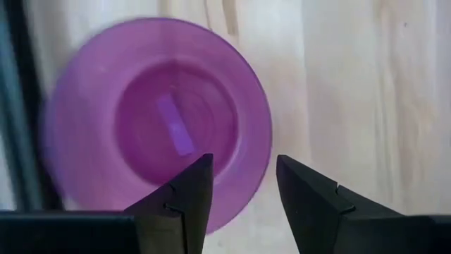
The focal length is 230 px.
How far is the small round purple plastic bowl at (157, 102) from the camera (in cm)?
16.6
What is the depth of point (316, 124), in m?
0.166
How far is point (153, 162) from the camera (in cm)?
16.7
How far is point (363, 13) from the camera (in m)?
0.157
